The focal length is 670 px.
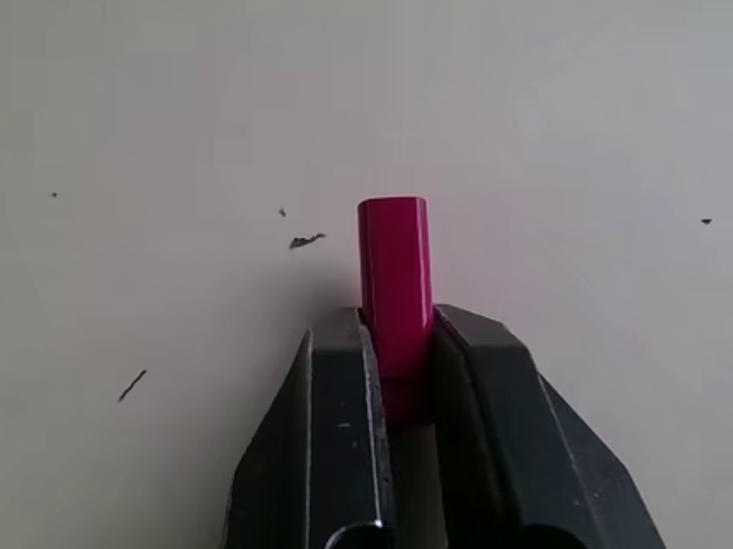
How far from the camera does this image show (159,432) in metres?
0.098

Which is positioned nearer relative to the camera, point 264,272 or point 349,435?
point 349,435

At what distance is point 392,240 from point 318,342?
0.079ft

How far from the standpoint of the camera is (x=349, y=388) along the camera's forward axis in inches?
2.81

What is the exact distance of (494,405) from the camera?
0.233 feet

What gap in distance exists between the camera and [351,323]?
3.59 inches

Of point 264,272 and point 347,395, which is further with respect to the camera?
point 264,272

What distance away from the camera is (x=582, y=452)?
7.0 centimetres

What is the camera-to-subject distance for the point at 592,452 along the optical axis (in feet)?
0.230

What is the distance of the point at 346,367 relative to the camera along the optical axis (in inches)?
2.92

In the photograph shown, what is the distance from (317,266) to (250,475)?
0.056 meters

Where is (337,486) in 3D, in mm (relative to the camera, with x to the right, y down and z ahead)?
(-3, 20, 61)

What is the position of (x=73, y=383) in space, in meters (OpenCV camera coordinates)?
(-0.045, 0.017, 0.100)

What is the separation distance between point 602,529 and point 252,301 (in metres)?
0.067

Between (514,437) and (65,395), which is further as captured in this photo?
(65,395)

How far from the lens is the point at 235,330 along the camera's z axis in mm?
109

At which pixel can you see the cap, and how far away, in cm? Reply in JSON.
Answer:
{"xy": [397, 279], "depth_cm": 9.7}

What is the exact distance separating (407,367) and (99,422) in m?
0.047
